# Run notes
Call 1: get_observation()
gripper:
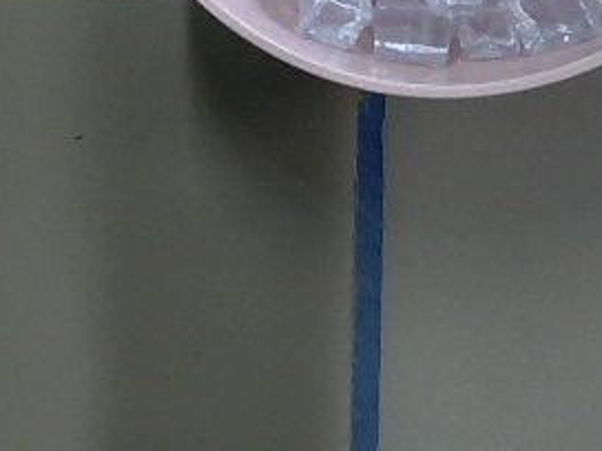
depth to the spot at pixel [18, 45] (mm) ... 394
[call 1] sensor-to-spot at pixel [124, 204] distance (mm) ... 392
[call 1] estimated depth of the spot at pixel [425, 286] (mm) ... 375
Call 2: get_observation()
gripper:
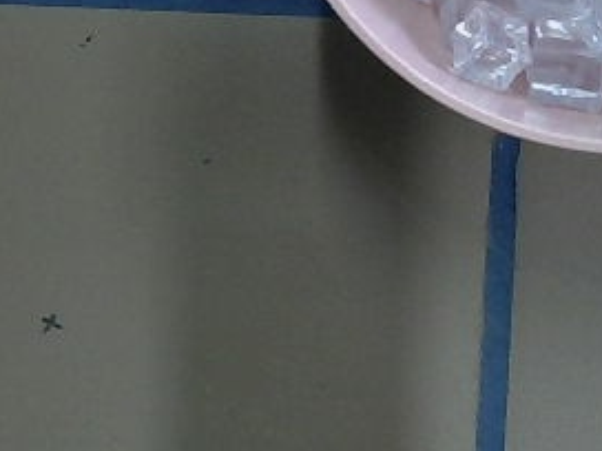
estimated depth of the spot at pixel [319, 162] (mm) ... 378
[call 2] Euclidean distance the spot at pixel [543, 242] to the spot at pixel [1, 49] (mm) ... 218
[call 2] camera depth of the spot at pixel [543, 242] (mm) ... 364
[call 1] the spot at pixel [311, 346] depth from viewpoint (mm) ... 384
